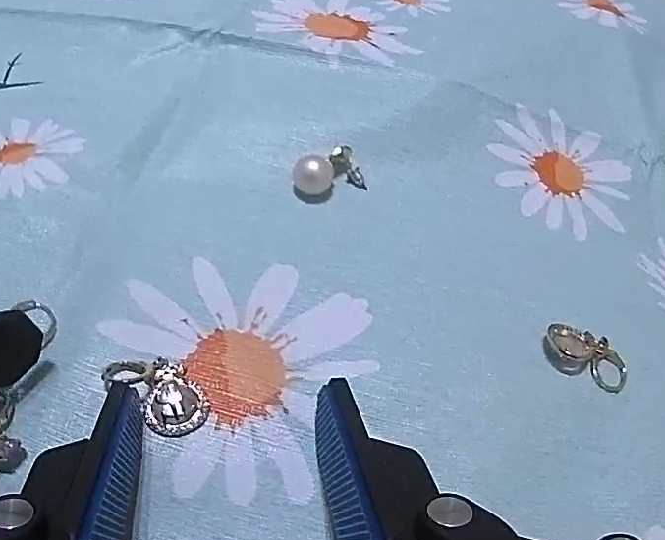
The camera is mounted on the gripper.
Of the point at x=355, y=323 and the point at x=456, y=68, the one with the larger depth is the point at x=456, y=68.
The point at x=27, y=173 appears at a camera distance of 6.2 inches.
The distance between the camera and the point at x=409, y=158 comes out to 7.2 inches.
